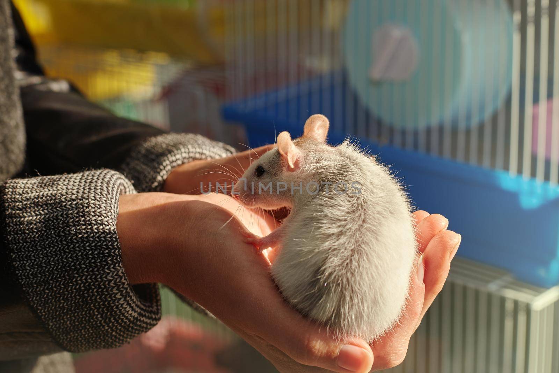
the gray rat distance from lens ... 51 centimetres
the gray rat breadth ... 9 centimetres
